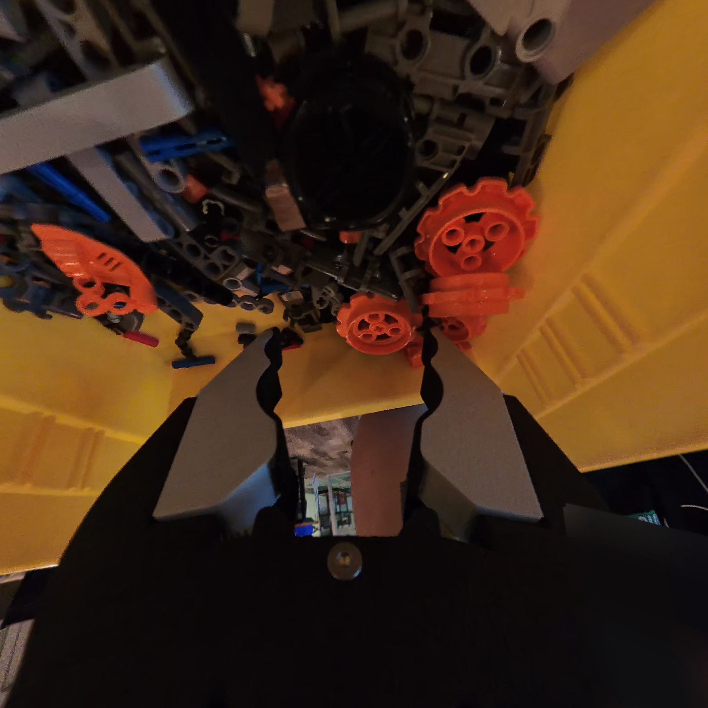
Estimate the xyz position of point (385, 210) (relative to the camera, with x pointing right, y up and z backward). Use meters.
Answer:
(0.008, 0.036, -0.075)

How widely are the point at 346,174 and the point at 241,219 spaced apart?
0.051 metres

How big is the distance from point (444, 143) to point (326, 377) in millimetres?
129

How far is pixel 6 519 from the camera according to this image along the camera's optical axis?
0.327 feet

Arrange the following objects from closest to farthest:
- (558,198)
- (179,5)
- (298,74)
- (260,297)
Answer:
(179,5) < (298,74) < (558,198) < (260,297)

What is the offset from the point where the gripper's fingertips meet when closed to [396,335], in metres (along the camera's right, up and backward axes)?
(0.021, -0.005, 0.011)

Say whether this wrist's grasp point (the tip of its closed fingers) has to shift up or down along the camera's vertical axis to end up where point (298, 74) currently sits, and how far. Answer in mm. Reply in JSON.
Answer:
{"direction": "up", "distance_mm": 46}

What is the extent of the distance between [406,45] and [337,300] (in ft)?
0.279

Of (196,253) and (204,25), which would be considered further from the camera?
(196,253)

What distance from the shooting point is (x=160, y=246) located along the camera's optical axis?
0.102 m

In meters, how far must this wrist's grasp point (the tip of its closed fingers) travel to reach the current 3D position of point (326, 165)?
0.089

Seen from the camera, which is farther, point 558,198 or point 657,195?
point 558,198

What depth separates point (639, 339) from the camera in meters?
0.079

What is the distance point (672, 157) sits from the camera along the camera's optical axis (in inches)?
2.41

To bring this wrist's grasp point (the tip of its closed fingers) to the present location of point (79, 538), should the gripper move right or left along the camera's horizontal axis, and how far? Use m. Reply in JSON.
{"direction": "left", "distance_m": 0.052}

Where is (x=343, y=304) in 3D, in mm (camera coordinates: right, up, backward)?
(-5, 22, -133)

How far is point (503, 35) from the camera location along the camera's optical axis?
6.3cm

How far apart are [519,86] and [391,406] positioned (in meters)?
0.144

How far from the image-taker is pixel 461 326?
155mm

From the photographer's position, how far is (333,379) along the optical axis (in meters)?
0.178

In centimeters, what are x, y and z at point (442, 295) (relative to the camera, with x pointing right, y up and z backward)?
(3.3, 2.2, -11.0)

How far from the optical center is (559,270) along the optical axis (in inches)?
3.85

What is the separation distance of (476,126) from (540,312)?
0.067 metres

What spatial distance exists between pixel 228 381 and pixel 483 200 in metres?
0.099

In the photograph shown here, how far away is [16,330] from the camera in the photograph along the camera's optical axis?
106 mm

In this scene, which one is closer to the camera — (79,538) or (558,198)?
(79,538)

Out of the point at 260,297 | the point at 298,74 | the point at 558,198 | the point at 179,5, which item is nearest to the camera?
the point at 179,5
